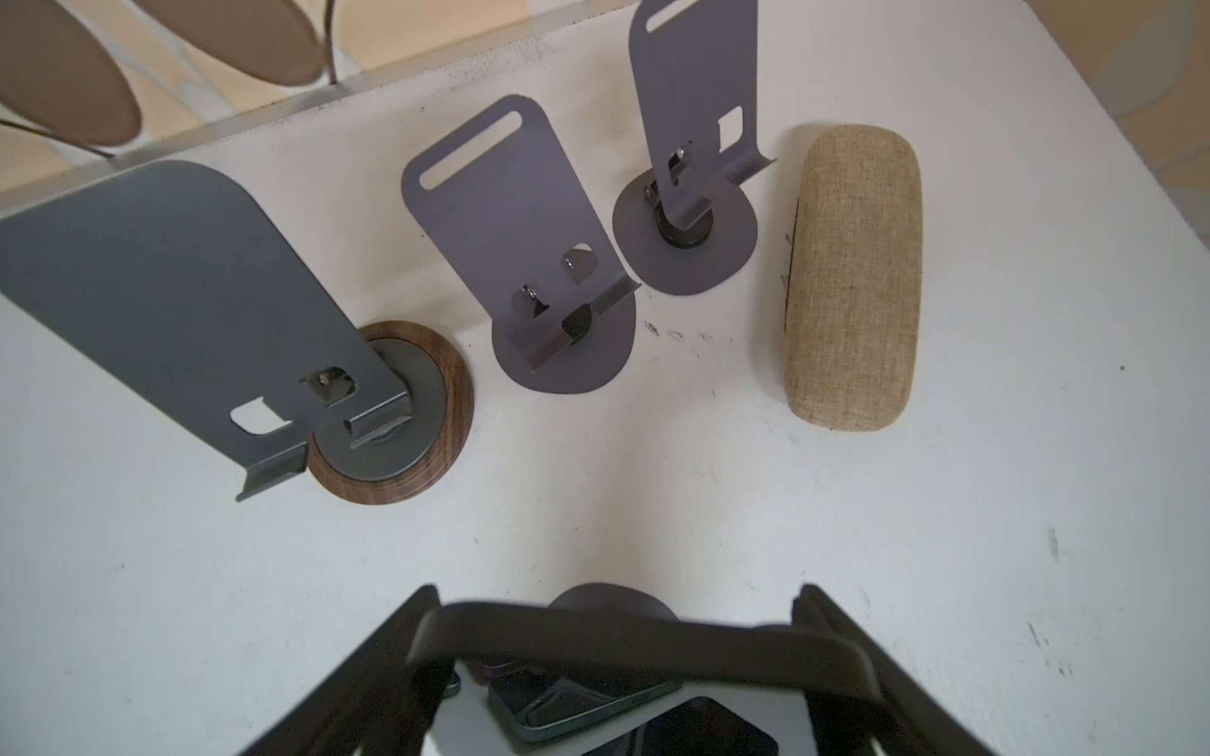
(1) Can the hand, opened 0.025 m, get around the grey phone stand at pixel (510, 222)? (yes/no)
Solution: no
(2) Camera distance of the beige case? A rough figure will do.
Solution: approximately 0.22 m
(3) Judging true size rather than image size, which is larger, the beige case or the grey phone stand at pixel (510, 222)?
Solution: the beige case
